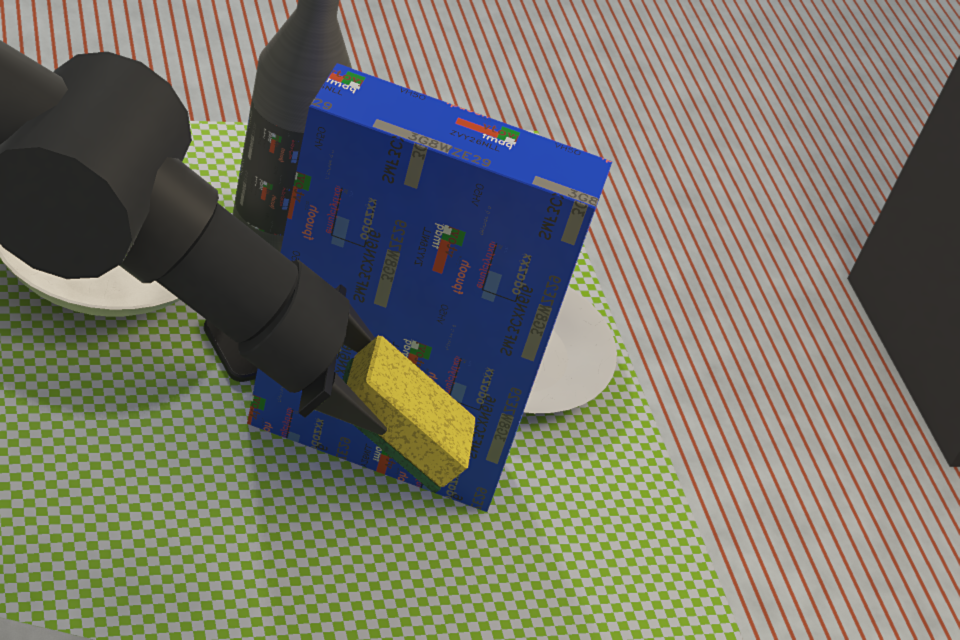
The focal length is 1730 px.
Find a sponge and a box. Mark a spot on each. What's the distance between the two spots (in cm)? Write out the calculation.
Sponge: pixel (411, 414), depth ≈ 108.1 cm
Box: pixel (435, 257), depth ≈ 118.1 cm
Offset across the image ≈ 10.3 cm
Depth offset = 118.1 − 108.1 = 10.0 cm
Total distance = √(offset across the image² + depth offset²) = √(10.3² + 10.0²) = 14.4 cm
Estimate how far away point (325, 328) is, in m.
1.05
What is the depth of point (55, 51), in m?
2.77
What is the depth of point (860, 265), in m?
2.76
